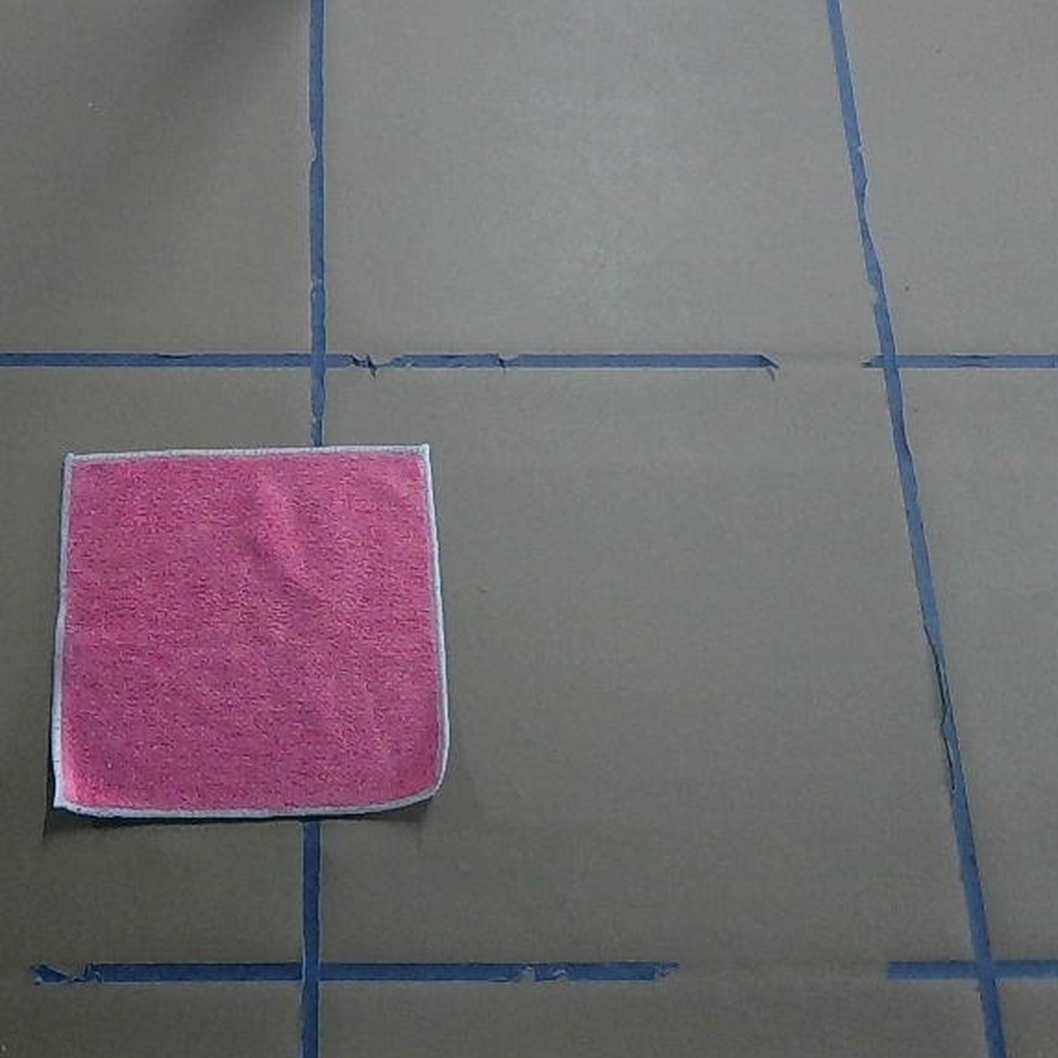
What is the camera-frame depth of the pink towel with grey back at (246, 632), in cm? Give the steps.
Opposite edges: (242, 450), (251, 814)
Physical size ≈ 23.9 cm
Apparent size = √((251 - 242)² + (814 - 450)²) = 364 px
Focal length ≈ 1290 px
Distance = focal length · physical size / apparent size = 1290 · 23.9 / 364 = 84.7 cm
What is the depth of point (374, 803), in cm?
78.8
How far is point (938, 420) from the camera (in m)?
0.887
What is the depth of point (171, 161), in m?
0.951
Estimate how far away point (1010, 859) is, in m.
0.786
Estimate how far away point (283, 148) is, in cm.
96.2
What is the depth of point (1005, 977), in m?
0.759
